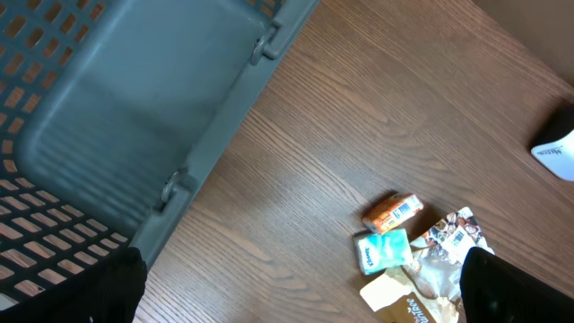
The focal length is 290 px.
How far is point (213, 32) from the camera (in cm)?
42.0
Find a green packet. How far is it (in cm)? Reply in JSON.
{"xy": [383, 249], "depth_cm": 42.5}
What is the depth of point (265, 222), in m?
0.441
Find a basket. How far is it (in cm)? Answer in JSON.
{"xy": [136, 76], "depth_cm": 40.7}
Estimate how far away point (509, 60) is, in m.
0.489
